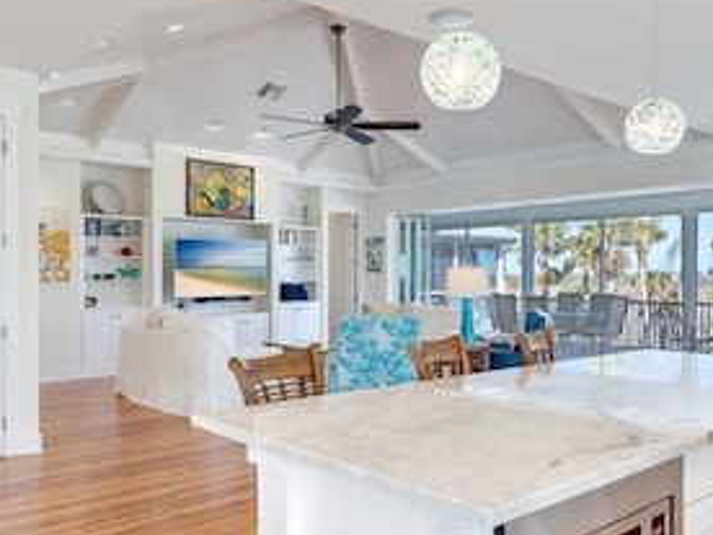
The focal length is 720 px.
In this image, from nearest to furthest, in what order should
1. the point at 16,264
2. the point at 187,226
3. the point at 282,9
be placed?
the point at 16,264
the point at 282,9
the point at 187,226

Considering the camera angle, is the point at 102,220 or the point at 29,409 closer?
the point at 29,409

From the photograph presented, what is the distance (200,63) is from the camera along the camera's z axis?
7.25m

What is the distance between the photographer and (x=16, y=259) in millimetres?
4974

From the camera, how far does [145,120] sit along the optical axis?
8230 mm

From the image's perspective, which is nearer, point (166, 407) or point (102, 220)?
point (166, 407)

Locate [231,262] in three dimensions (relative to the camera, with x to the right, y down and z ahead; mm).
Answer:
(-1548, -84, 9429)

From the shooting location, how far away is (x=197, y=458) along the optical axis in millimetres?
4894

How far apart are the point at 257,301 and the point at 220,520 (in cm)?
604

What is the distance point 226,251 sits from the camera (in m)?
9.40

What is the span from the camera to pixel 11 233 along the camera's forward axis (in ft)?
16.2

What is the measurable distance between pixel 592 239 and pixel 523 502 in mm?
9366

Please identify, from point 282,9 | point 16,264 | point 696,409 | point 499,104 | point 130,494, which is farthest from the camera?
point 499,104

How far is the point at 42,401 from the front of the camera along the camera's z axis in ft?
23.0

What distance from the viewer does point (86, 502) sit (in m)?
4.07

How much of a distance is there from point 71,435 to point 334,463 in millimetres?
4731

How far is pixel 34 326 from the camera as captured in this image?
200 inches

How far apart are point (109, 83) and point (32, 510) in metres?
4.70

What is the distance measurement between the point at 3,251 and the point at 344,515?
407cm

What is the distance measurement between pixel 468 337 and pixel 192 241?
12.9ft

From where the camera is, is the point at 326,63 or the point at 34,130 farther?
the point at 326,63

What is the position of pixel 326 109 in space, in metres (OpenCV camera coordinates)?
(-0.32, -1.92, 8.74)

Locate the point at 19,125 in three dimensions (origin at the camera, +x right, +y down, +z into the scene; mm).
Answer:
(-2180, -945, 4963)
